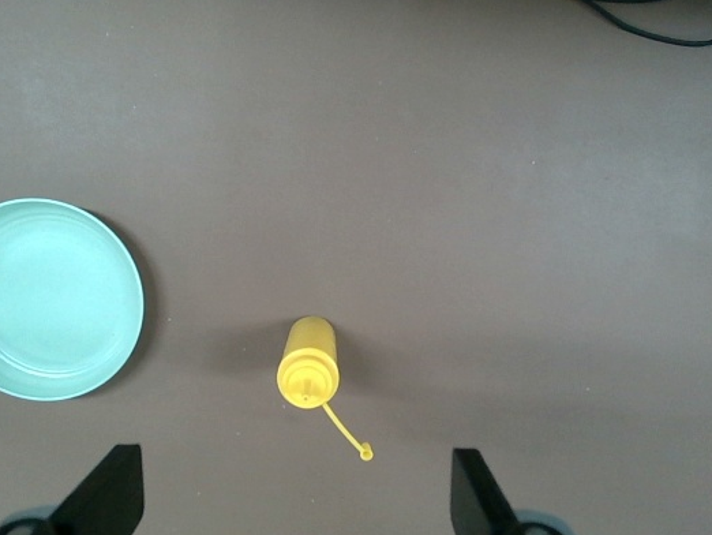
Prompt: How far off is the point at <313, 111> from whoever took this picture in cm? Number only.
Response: 51.2

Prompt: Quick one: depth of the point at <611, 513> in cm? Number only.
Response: 58.2

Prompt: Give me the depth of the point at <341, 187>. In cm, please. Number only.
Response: 52.2

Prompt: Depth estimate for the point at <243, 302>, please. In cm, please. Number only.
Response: 53.0

